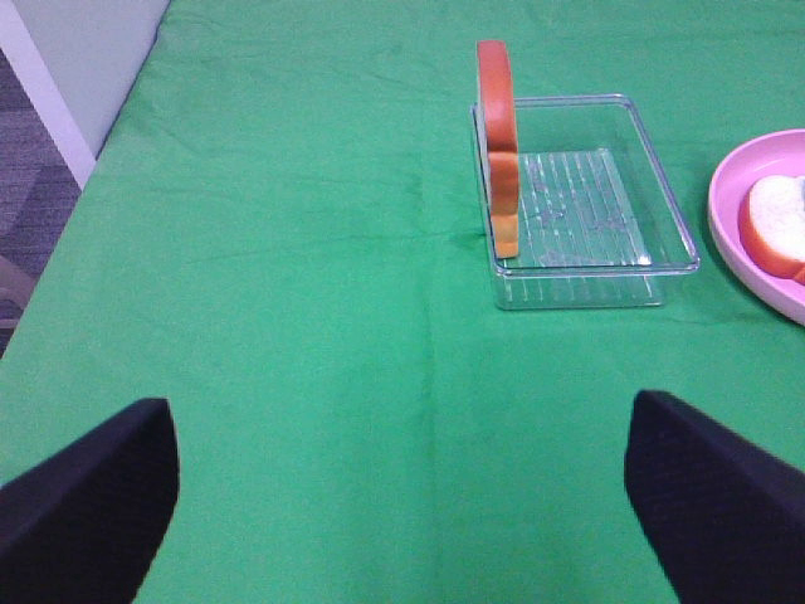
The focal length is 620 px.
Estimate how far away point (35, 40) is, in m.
0.51
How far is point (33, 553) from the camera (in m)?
0.08
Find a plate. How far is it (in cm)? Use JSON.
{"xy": [777, 151], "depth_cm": 51.1}
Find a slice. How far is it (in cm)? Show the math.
Location: (496, 88)
Opposite edges: (491, 40), (508, 257)
Apparent span = √((508 - 491)² + (257 - 40)²) = 218 px
Real span ≈ 15.2 cm
Distance from the camera = focal length · real span / apparent span = 620 · 15.2 / 218 = 43.2 cm
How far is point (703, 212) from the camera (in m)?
0.50
